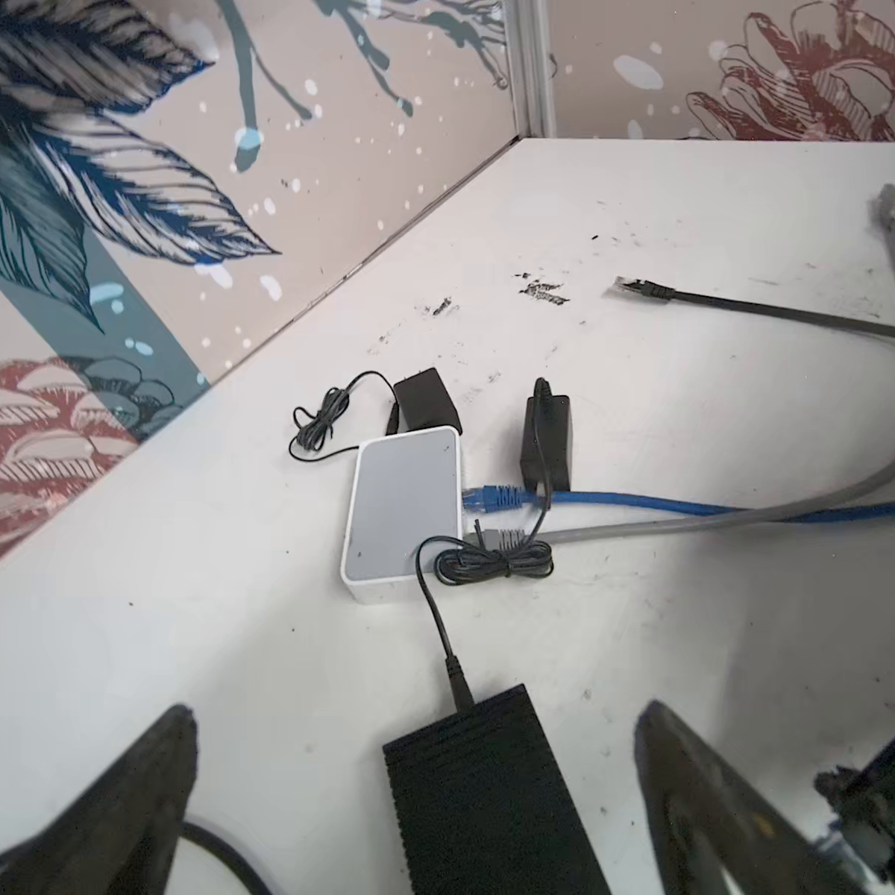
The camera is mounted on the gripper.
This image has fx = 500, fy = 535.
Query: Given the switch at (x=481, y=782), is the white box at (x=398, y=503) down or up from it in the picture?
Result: up
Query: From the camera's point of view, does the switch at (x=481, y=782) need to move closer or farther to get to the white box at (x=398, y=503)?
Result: farther
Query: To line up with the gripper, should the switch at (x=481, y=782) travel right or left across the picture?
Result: left
